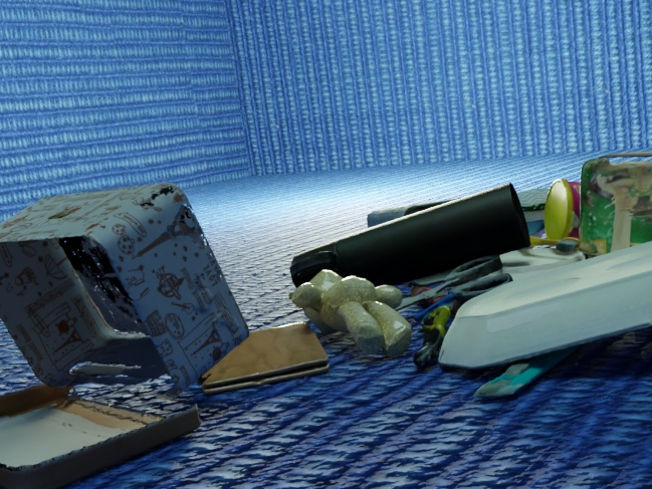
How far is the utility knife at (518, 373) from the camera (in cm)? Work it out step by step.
Opposite edges: (474, 396), (573, 348)
Real size across the view: about 8.1 cm
Apparent size = sqrt((573 - 474)^2 + (396 - 348)^2) = 110 px
Focal length: about 920 px
Distance = focal length * real size / apparent size = 920 * 8.1 / 110 = 67.7 cm
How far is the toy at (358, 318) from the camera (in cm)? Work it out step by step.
Opposite edges: (289, 294), (411, 328)
Real size across the view: about 11.0 cm
Apparent size = sqrt((411 - 289)^2 + (328 - 294)^2) = 127 px
Distance = focal length * real size / apparent size = 920 * 11.0 / 127 = 79.7 cm
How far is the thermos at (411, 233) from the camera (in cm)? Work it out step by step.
Opposite edges: (292, 281), (524, 213)
Real size across the view: about 24.7 cm
Apparent size = sqrt((524 - 292)^2 + (281 - 213)^2) = 242 px
Distance = focal length * real size / apparent size = 920 * 24.7 / 242 = 93.9 cm
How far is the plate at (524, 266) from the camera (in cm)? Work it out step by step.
Opposite edges: (454, 287), (582, 252)
Real size across the view: about 13.7 cm
Apparent size = sqrt((582 - 454)^2 + (287 - 252)^2) = 133 px
Distance = focal length * real size / apparent size = 920 * 13.7 / 133 = 94.8 cm
